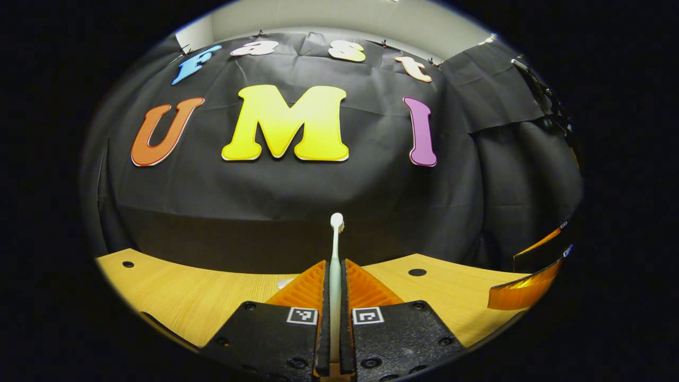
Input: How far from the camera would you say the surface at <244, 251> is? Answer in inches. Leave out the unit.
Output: 14.6
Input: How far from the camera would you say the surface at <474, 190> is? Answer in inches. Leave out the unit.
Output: 26.3
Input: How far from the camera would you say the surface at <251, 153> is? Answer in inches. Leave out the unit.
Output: 15.3
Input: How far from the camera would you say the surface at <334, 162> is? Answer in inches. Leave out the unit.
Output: 18.3
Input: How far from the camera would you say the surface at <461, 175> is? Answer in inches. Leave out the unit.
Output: 25.4
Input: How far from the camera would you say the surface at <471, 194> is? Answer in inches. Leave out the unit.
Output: 26.3
